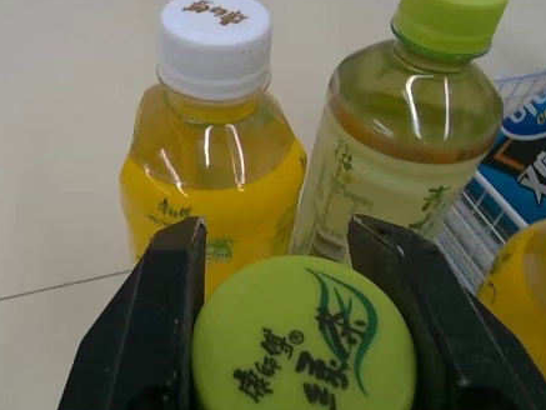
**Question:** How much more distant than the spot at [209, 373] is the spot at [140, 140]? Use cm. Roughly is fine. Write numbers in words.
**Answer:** Eight centimetres

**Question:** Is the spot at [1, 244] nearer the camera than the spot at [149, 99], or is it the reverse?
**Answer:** The spot at [149, 99]

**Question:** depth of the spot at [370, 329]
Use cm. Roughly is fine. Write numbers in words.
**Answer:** Seven centimetres

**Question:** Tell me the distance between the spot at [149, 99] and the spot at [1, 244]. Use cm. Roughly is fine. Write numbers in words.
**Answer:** Sixteen centimetres

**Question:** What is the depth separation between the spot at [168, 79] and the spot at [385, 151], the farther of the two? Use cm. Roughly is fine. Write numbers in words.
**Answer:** Four centimetres

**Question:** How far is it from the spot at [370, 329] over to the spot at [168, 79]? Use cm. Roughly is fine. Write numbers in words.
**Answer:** Eight centimetres

